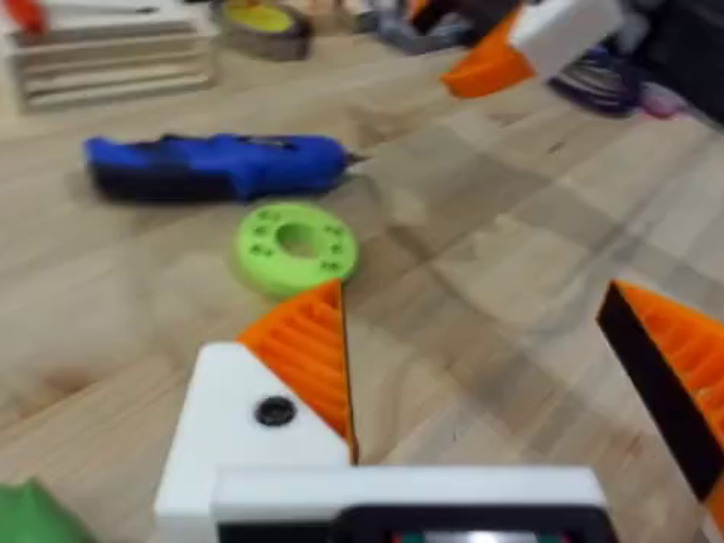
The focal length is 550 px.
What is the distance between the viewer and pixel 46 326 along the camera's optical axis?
0.321 m

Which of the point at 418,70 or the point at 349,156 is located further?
the point at 418,70

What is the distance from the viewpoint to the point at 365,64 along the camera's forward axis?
26.73 inches

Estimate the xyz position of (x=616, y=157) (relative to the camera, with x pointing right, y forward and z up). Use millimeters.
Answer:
(313, 687, 140)

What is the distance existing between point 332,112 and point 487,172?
175 millimetres

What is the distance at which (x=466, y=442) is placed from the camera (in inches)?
13.71

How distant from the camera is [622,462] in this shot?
1.224ft

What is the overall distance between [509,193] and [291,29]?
0.312 m

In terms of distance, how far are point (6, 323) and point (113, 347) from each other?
62 millimetres

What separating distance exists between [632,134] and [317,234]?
54.1cm

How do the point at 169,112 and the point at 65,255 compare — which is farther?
the point at 169,112

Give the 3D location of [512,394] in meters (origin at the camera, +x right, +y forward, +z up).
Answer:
(0.105, 0.386, -0.086)

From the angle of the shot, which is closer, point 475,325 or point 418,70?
point 475,325

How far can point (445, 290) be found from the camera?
43.9 centimetres

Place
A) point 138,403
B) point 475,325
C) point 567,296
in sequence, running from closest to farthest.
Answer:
point 138,403 → point 475,325 → point 567,296

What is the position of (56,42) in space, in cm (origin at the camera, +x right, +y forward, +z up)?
(-25.1, 44.8, 18.8)

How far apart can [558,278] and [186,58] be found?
1.332 feet

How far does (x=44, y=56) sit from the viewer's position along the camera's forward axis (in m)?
0.435

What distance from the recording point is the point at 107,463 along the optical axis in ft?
0.916

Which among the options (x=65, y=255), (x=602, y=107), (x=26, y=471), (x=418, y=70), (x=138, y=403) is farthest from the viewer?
(x=602, y=107)

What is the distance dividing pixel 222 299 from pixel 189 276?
2.9 cm

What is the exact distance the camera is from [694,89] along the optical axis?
1575 mm

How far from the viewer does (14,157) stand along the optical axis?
0.408 meters
